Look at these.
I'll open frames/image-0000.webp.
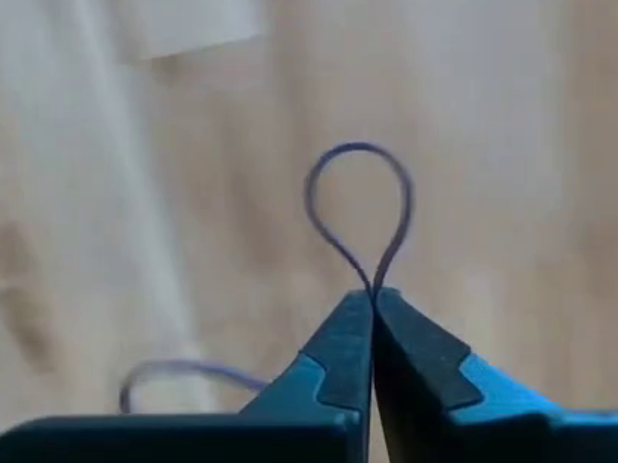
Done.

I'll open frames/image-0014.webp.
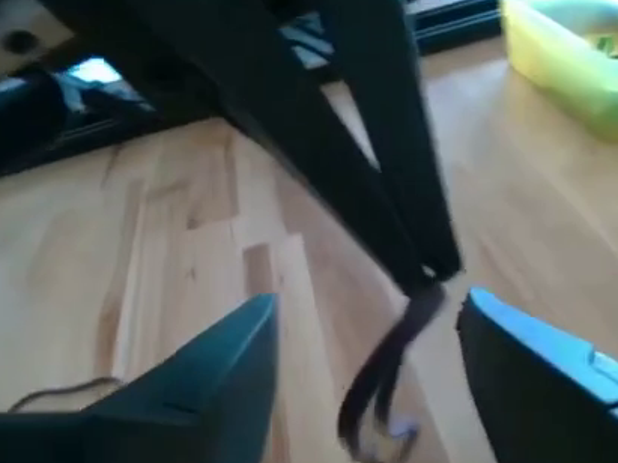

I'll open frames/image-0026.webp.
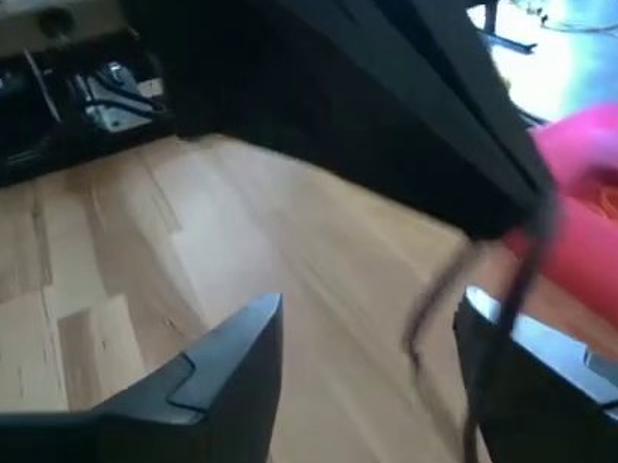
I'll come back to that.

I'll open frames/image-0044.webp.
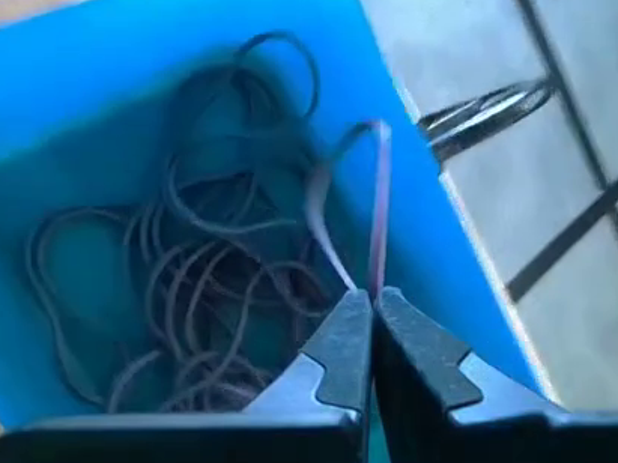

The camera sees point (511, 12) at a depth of 147 cm.
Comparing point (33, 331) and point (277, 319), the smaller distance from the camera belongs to point (33, 331).
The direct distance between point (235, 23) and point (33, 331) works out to 11 cm.
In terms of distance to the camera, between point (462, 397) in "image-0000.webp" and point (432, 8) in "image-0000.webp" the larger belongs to point (432, 8) in "image-0000.webp".
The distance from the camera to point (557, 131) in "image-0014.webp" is 37 cm.
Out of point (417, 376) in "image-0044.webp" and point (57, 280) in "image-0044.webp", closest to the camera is point (417, 376) in "image-0044.webp".
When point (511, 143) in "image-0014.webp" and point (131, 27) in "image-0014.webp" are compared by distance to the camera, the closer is point (131, 27) in "image-0014.webp".
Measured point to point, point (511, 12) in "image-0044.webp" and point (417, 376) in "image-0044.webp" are 168 cm apart.
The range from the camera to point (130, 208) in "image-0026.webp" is 43 cm.
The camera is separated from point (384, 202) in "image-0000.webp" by 15 cm.
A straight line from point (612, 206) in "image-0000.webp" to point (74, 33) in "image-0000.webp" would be 17 cm long.
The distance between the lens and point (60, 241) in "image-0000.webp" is 15 cm.
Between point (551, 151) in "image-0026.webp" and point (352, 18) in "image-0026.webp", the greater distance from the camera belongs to point (551, 151) in "image-0026.webp".
